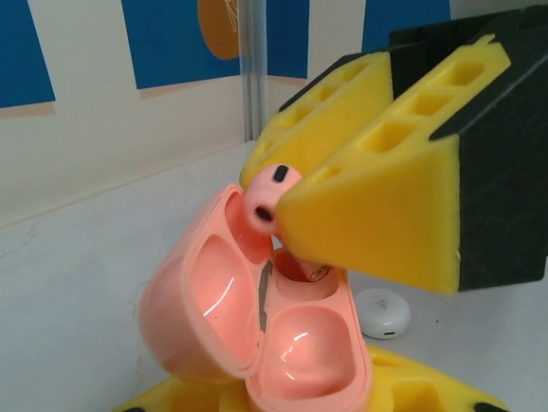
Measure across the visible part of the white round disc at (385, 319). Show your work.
Physical span ≈ 4.6 cm
Edge pixels: (378, 287), (390, 339)
Span in the image = √((390 - 378)² + (339 - 287)²) = 53 px
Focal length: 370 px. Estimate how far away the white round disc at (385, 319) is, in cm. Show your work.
Distance from the camera = focal length · physical span / span in the image = 370 · 4.6 / 53 = 32.1 cm
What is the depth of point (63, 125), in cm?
50.3
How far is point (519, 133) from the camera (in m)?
0.073
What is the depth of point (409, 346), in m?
0.293
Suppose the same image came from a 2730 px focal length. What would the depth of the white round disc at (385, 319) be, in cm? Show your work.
Distance from the camera = focal length · physical span / span in the image = 2730 · 4.6 / 53 = 236.9 cm
